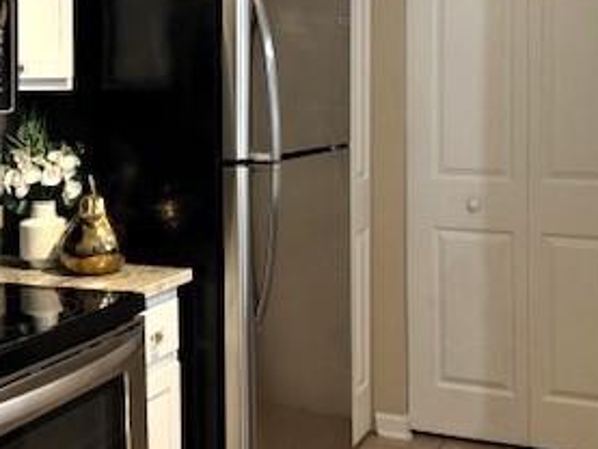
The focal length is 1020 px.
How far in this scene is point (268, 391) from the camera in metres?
2.69

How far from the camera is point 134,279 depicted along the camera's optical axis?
7.90 ft

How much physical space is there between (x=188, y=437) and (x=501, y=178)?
162cm

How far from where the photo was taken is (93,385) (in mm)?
2117

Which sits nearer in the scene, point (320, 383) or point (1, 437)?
point (1, 437)

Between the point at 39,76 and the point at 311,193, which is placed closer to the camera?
the point at 39,76

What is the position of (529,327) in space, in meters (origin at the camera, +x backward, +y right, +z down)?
(-3.75, 0.82, 0.36)

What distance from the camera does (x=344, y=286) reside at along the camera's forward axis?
10.1 feet

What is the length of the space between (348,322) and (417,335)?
82 cm

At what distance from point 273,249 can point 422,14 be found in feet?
4.76

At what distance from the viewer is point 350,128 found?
3403mm

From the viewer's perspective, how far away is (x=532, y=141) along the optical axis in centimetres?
363

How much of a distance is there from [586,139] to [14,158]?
2.01 meters

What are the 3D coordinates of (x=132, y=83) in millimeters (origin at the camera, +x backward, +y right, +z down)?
(-2544, -419, -356)

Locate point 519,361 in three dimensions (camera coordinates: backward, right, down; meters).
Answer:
(-3.78, 0.79, 0.48)

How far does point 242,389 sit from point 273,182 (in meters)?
0.52

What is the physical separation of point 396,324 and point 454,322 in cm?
21

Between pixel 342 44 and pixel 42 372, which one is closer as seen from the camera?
pixel 42 372

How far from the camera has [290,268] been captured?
275 centimetres

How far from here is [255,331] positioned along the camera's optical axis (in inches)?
103

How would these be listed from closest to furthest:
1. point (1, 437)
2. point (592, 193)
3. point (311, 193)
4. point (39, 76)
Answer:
point (1, 437) < point (39, 76) < point (311, 193) < point (592, 193)

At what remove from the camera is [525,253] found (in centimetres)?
370

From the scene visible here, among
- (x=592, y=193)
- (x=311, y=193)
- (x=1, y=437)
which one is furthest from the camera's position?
(x=592, y=193)
